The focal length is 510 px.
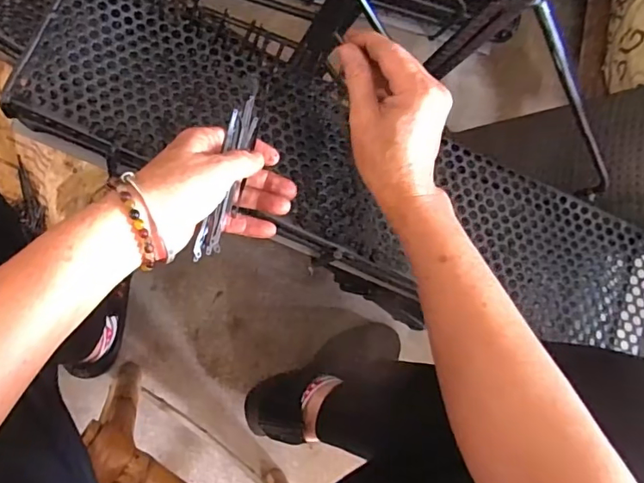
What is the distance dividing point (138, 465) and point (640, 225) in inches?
21.37

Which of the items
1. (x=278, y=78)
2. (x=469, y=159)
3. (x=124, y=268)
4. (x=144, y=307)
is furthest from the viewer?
(x=144, y=307)

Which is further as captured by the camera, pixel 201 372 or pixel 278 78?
pixel 201 372

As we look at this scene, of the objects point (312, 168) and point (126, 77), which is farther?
point (312, 168)

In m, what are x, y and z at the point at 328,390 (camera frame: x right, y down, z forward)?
(0.004, 0.184, 0.647)

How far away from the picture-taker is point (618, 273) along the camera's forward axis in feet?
1.749

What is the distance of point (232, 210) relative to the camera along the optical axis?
360 millimetres

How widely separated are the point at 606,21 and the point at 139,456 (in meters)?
0.906

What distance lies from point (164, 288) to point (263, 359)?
0.182 m

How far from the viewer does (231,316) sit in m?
0.751

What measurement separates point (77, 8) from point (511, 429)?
0.434 metres

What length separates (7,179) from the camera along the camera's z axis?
65.4cm

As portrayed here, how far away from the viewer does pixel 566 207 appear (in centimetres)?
52.5

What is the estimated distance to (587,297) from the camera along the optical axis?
1.699 feet

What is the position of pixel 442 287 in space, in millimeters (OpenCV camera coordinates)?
(76, 29, 352)

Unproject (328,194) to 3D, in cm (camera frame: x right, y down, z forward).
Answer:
(0.3, -4.1, 44.2)

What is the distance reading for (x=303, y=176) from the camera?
437 mm

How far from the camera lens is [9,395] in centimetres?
24.6

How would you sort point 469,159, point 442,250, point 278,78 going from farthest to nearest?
point 469,159 → point 278,78 → point 442,250

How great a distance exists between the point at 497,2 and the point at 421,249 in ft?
0.545

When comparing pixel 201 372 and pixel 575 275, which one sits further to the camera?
pixel 201 372

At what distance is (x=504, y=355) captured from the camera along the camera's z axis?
331mm

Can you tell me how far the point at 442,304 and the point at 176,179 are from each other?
191 millimetres
